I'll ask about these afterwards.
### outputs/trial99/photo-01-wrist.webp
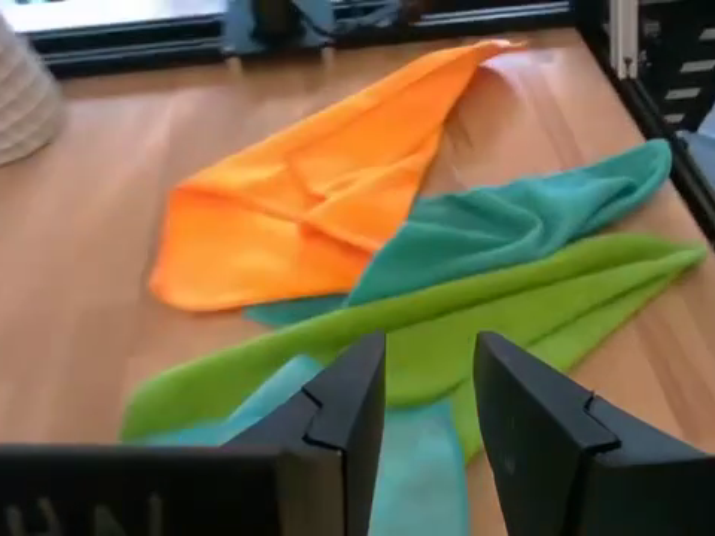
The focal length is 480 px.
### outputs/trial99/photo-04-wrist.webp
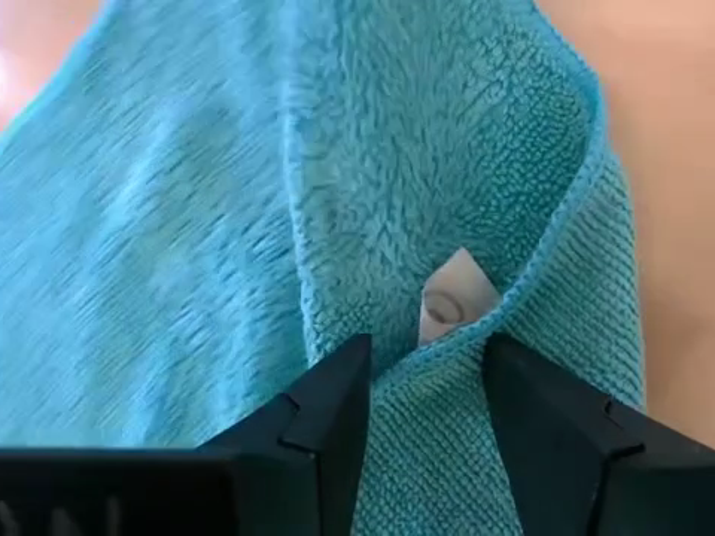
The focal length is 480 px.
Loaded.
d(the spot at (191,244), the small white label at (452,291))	8.4 centimetres
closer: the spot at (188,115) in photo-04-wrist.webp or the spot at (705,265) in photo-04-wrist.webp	The spot at (705,265) in photo-04-wrist.webp
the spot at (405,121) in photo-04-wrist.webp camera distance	12.2 centimetres
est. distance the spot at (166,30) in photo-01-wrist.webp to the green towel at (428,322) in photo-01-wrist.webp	49.2 centimetres
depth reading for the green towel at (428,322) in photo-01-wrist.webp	34.9 centimetres
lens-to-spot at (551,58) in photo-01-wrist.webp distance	53.9 centimetres
